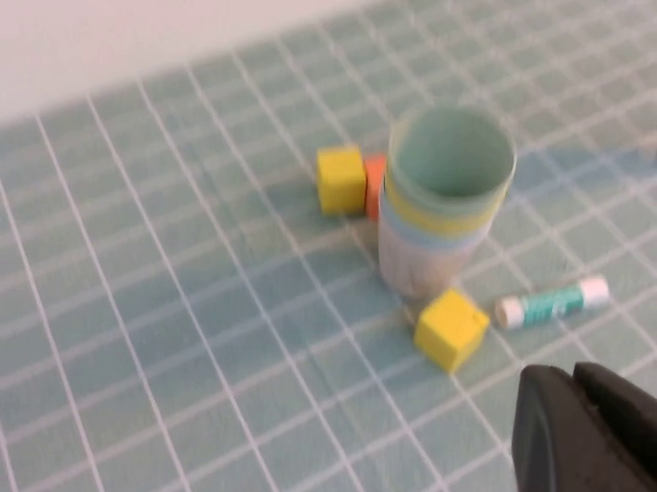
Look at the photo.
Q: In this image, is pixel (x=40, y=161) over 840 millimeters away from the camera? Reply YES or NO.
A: NO
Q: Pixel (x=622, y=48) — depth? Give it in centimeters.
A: Roughly 64.4 centimeters from the viewpoint.
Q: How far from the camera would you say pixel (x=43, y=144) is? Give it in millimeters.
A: Somewhere near 549 millimeters.
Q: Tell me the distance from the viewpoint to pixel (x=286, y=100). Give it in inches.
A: About 23.2 inches from the camera.
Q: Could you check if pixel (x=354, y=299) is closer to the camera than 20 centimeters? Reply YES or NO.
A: NO
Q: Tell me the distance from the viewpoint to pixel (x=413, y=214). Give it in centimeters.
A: It's 37.6 centimeters away.
